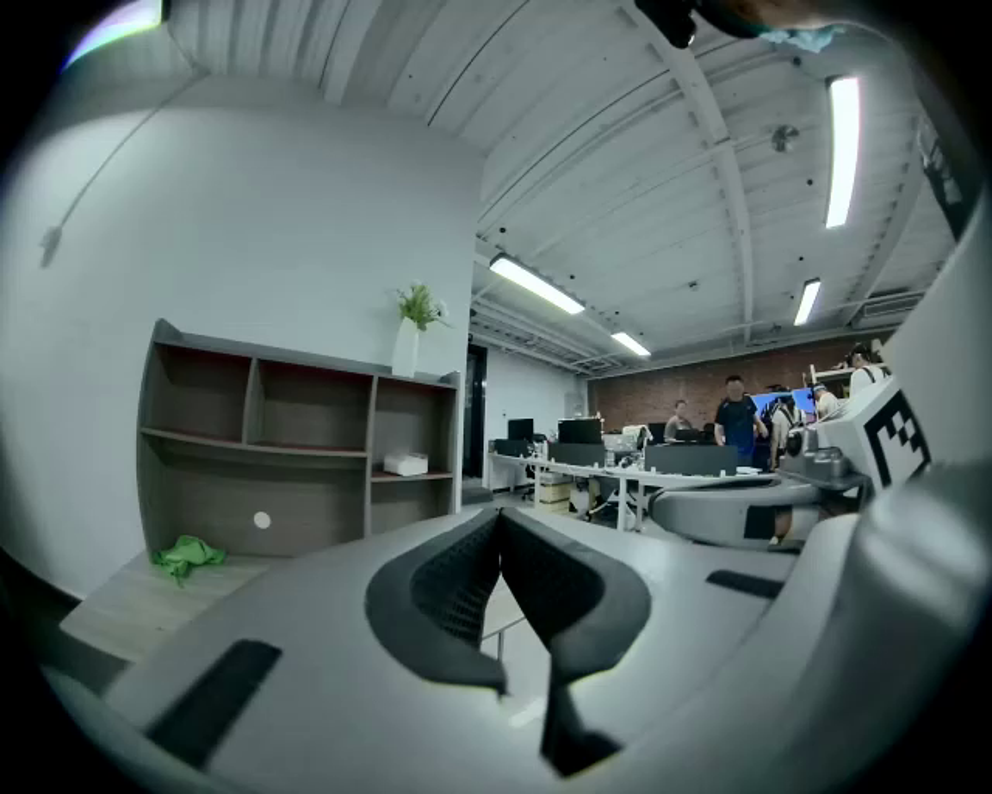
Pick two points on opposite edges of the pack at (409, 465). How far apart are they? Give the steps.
Actual size ≈ 12.7 cm
Edge pixels: (383, 465), (427, 465)
Size in the image = 427 − 383 = 44 px
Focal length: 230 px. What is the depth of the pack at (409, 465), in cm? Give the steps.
Distance = focal length × actual size ÷ size in the image = 230 × 12.7 ÷ 44 = 66.4 cm
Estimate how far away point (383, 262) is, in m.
0.727
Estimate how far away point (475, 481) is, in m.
3.799
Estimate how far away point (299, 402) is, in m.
0.550
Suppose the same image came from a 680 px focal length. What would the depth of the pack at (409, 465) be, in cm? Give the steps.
Distance = focal length × actual size ÷ size in the image = 680 × 12.7 ÷ 44 = 196.3 cm
